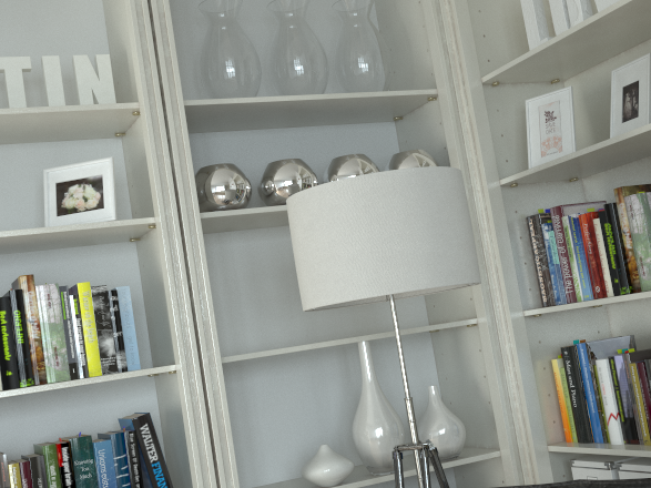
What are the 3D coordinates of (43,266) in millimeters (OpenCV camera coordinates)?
(-831, 67, 2869)

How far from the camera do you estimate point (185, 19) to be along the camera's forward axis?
10.4 ft

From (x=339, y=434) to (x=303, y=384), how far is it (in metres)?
0.20

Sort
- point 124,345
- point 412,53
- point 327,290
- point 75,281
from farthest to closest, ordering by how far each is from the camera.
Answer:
point 412,53, point 75,281, point 124,345, point 327,290

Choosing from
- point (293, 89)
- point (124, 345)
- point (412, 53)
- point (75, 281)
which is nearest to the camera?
point (124, 345)

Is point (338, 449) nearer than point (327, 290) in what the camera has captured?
No

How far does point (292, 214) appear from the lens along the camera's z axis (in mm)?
2305

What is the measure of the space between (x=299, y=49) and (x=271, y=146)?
34cm

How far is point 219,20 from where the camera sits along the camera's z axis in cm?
304

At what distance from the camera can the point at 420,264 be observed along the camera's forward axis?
2154mm

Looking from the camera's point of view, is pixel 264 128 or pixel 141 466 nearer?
pixel 141 466

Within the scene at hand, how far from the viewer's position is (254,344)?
310cm

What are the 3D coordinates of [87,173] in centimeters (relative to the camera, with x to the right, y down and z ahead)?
(-66, -20, 271)

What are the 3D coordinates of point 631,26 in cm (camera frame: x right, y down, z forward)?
(83, -59, 272)

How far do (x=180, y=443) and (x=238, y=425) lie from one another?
0.31 meters

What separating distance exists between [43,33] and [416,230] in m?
1.47

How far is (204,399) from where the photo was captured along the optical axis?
2.65 m

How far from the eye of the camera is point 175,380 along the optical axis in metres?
2.74

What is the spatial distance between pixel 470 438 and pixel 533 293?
0.53m

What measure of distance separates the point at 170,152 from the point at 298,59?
597 millimetres

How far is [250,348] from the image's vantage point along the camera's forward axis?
3.09m

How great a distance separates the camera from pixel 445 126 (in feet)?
10.2
